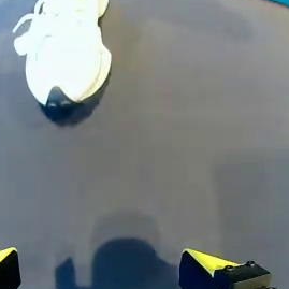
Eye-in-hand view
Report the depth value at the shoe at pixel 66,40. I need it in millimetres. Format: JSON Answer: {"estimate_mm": 216}
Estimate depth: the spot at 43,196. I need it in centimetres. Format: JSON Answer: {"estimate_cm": 22.4}
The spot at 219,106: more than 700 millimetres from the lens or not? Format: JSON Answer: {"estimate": false}
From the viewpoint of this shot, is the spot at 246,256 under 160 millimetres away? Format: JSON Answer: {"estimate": false}
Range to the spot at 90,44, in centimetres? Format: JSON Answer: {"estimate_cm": 23.0}
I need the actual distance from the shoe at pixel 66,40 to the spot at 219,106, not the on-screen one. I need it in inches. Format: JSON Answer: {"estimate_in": 7.9}
